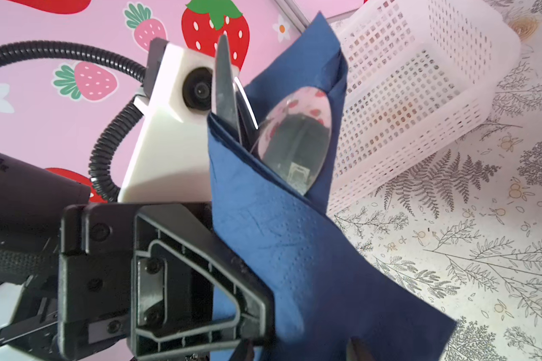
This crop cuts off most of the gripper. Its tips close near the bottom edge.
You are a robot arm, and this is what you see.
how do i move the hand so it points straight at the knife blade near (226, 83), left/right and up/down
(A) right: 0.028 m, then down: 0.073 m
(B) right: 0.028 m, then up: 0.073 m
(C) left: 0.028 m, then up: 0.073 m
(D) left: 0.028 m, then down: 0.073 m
(C)
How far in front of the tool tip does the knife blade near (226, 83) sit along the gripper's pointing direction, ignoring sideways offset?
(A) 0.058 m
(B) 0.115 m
(A)
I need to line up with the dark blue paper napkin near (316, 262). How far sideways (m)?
right: 0.006 m
